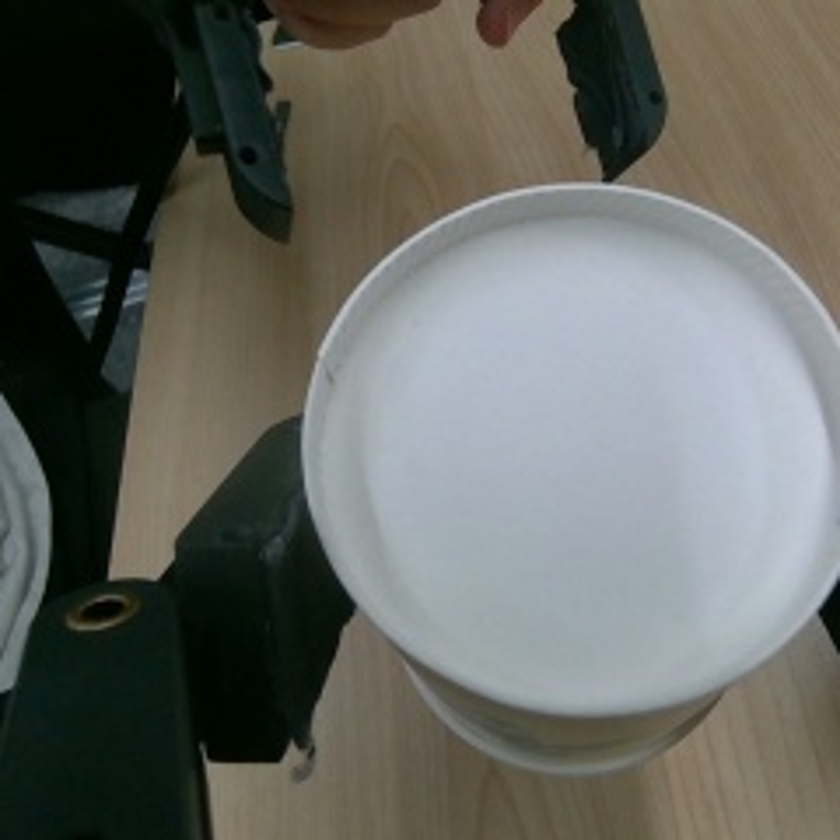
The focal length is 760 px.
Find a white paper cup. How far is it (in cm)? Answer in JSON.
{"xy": [589, 425], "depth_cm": 7.9}
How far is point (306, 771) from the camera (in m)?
0.219
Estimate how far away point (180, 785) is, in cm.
5.2
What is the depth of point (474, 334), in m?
0.083
